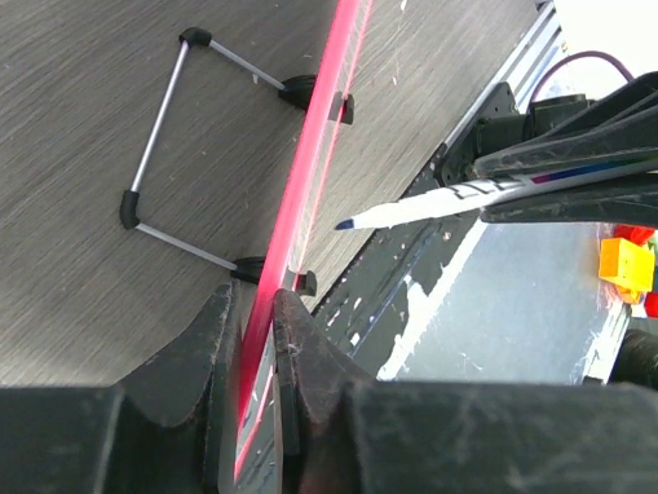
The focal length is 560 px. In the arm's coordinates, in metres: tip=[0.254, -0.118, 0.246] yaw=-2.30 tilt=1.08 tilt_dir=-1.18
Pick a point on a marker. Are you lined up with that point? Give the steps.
Marker: at (454, 199)
Where the gripper would land if lowered straight down: (8, 275)
Gap right in the picture ~ 0.082 m
Gap up in the picture ~ 0.031 m
Picture right, in the arm's axes = (cos(yaw), sin(yaw)) = (cos(-2.30), sin(-2.30)) = (-0.666, -0.746)
Picture up, in the arm's axes = (-sin(yaw), cos(yaw)) = (0.746, -0.666)
Move = gap right * picture right + gap up * picture up = 0.082 * (-0.666, -0.746) + 0.031 * (0.746, -0.666) = (-0.031, -0.082) m
Goal = tip + move = (0.254, -0.118) + (-0.031, -0.082) = (0.223, -0.200) m
Length of the move = sqrt((-0.031)**2 + (-0.082)**2) = 0.088 m
Lined up (within 0.02 m)? 0.088 >= 0.02, so no
